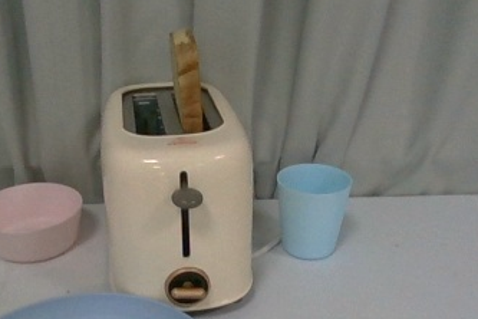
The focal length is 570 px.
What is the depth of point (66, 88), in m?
0.618
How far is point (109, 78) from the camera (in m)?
0.608
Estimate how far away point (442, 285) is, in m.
0.564
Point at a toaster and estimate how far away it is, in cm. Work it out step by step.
Position in the image: (178, 188)
Opposite edges: (104, 196), (251, 196)
Span in pixels = 251 - 104 = 147 px
Physical span ≈ 12.6 cm
Depth = focal length · physical span / span in pixels = 570 · 12.6 / 147 = 48.9 cm
